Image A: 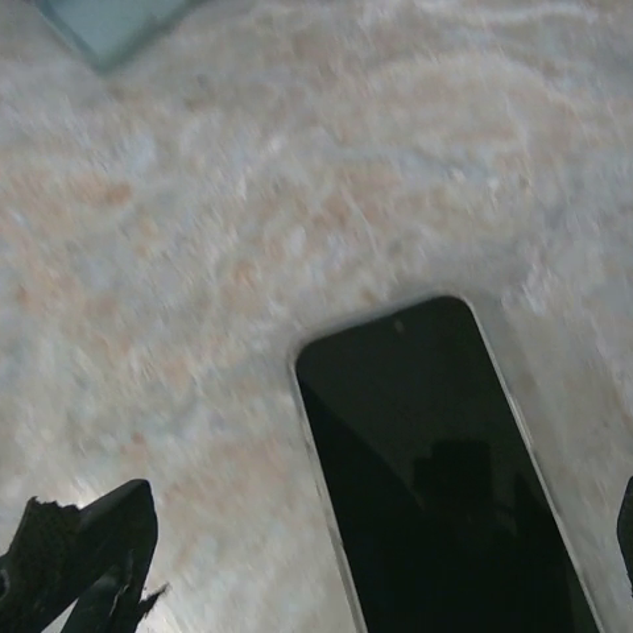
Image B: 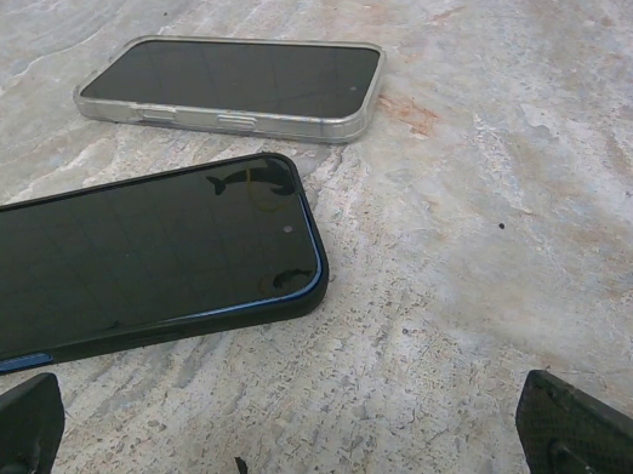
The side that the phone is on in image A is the right.
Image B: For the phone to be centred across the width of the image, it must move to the right.
